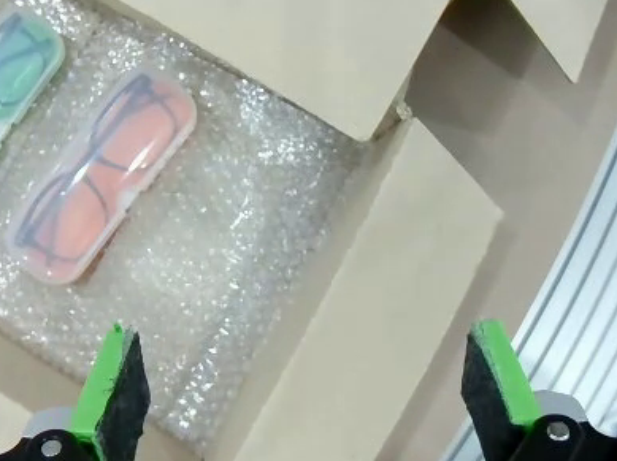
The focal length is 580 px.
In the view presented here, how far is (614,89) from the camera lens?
0.437 m

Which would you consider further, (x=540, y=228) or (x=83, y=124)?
(x=540, y=228)

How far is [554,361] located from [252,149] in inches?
15.82

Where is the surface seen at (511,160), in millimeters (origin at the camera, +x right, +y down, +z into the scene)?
(157, -52, 422)

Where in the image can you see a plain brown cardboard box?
[408, 300]

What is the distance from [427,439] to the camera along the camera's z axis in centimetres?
40.9

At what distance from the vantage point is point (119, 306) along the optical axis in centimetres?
38.5

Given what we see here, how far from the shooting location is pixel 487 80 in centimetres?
42.3

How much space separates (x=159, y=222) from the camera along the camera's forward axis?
390 mm

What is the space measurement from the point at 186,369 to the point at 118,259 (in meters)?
0.091

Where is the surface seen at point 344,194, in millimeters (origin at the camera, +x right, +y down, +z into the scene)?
(26, -25, 402)

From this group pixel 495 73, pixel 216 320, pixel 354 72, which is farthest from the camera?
pixel 495 73

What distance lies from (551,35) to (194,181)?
0.894ft

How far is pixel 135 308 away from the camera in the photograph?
387 mm

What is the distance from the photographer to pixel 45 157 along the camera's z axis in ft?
1.252

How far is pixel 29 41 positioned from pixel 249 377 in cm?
29.4

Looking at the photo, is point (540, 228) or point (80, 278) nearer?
point (80, 278)

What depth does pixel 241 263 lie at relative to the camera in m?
0.396

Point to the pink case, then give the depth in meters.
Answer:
[108,181], 0.387 meters
